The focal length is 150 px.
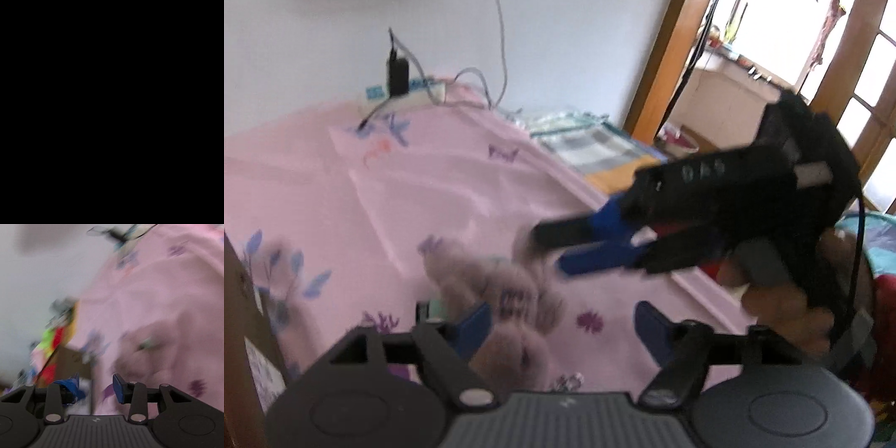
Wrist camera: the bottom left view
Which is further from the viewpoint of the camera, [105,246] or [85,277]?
[85,277]

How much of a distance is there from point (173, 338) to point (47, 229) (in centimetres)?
61.9

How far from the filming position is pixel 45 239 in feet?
1.56

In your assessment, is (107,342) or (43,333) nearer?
(107,342)

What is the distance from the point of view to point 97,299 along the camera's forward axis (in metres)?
0.55

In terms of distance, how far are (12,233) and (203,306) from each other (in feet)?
2.41

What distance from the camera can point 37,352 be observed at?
93.6cm

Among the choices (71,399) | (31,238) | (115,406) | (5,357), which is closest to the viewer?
(71,399)

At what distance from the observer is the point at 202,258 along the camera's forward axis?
0.628 feet

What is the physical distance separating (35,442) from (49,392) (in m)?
0.04

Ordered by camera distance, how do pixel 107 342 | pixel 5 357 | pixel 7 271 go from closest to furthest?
pixel 107 342 < pixel 7 271 < pixel 5 357

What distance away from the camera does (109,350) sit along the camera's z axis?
36.4 cm

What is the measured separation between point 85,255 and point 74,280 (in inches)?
5.87

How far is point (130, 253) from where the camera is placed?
17.24 inches

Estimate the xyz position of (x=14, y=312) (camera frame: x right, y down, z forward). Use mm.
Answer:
(-621, -160, 769)

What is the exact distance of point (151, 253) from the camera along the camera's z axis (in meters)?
0.33

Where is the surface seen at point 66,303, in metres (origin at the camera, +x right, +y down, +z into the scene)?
(-0.258, -0.185, 0.778)

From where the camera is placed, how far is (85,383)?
0.36 m

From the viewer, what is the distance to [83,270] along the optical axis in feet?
2.07

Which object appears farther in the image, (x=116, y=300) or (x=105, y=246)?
(x=105, y=246)

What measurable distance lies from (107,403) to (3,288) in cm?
80.2

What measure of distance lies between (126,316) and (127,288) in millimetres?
91

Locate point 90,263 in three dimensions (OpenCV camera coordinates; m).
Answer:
(-0.090, -0.335, 0.604)
